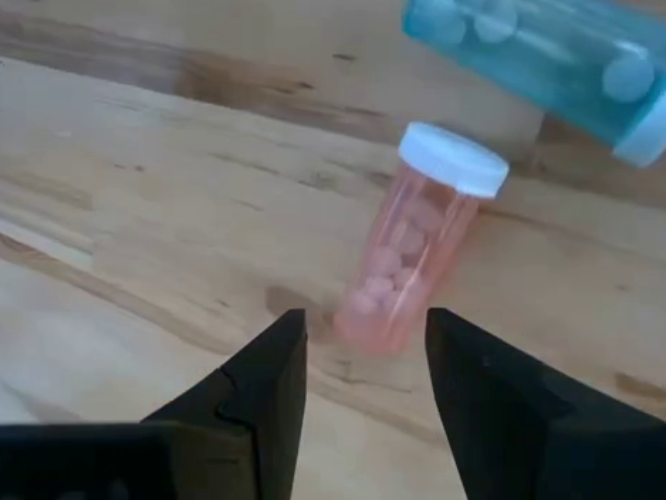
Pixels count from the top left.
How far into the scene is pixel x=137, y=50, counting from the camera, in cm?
Estimated at 16.3cm.

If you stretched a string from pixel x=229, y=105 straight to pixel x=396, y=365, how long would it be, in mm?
That's roughly 103mm.

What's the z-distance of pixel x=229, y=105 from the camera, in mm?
About 153mm from the camera.

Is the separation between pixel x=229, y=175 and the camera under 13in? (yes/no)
yes

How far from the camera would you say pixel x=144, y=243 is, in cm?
19.0cm or so.

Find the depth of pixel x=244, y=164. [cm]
15.7cm, roughly.

